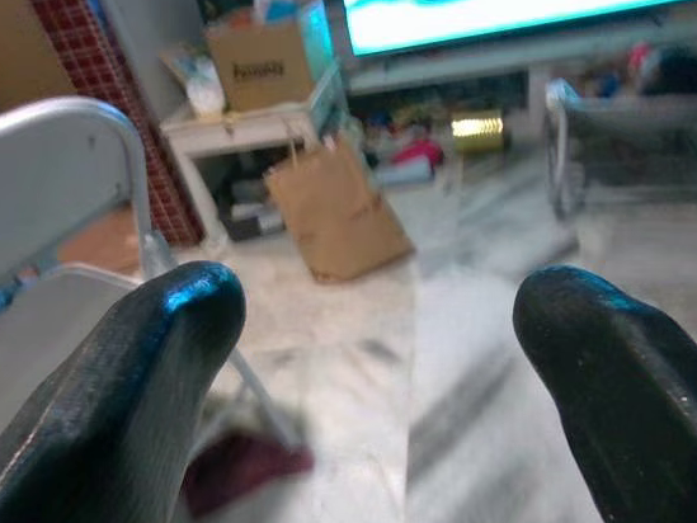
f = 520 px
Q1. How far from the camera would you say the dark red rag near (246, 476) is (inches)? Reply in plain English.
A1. The dark red rag near (246, 476) sits about 38.4 in away.

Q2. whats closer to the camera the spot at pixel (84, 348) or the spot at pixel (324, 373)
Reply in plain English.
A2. The nearer one is the spot at pixel (84, 348).

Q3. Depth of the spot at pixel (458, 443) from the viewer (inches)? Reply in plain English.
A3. Its depth is about 37.5 in.

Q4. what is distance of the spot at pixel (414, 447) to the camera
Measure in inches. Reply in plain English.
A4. Roughly 37.9 in from the viewpoint.

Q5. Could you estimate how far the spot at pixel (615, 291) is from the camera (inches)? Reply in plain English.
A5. About 3.2 in from the camera.

